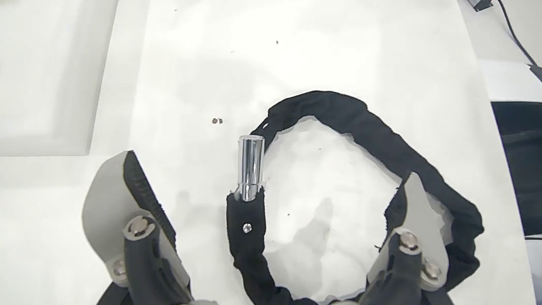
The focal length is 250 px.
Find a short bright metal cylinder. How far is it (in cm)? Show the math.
Pixel: (250, 165)
Endpoints: (249, 201), (252, 134)
Apparent span = sqrt((252 - 249)^2 + (201 - 134)^2) = 67 px
Real span ≈ 4.9 cm
Distance = focal length * real span / apparent span = 250 * 4.9 / 67 = 18.3 cm
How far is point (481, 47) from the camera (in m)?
1.070
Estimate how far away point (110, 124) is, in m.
0.215
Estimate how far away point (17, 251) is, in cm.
18.0
